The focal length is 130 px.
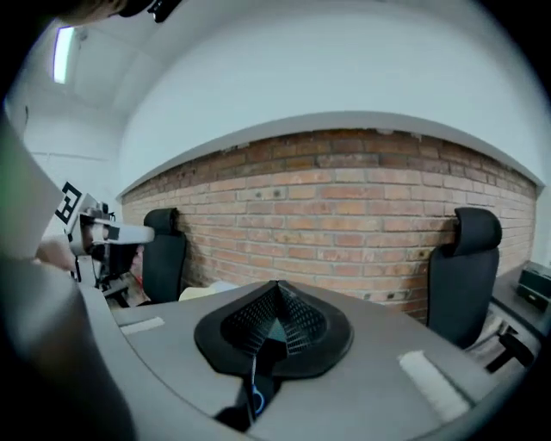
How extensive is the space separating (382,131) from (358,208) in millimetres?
324

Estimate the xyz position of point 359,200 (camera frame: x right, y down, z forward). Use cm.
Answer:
(29.7, -6.5, 41.4)

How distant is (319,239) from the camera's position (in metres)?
0.47

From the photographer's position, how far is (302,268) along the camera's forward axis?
0.50m

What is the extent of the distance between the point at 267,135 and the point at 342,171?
0.31m

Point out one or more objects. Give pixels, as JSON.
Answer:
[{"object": "blue handle ring", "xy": [256, 400]}]

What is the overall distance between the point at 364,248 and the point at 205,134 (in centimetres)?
78.4

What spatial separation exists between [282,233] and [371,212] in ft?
1.13

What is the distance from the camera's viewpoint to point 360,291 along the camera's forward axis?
422mm

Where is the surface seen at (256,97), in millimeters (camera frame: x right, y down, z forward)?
(-72, -444, 373)

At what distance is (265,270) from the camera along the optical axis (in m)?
0.55

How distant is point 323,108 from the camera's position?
0.30 meters

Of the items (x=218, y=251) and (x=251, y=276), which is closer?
(x=251, y=276)

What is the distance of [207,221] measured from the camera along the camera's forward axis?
2.162ft

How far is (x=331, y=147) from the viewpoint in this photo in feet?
1.41

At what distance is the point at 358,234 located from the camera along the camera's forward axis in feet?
1.38

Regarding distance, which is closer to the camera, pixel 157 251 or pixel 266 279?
pixel 266 279

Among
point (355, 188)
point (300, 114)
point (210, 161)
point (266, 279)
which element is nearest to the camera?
point (300, 114)
